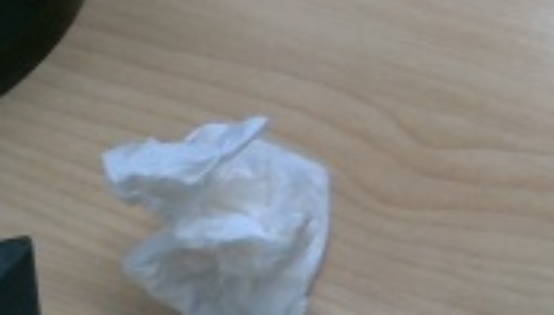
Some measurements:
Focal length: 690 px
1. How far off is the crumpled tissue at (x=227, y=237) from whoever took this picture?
14.9 centimeters
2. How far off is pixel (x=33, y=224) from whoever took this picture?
19.6 centimeters
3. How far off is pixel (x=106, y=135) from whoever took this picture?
21.7 centimeters
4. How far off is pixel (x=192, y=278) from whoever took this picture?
16.5 centimeters
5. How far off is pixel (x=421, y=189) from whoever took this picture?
19.6 centimeters
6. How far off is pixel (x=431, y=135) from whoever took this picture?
20.9 centimeters
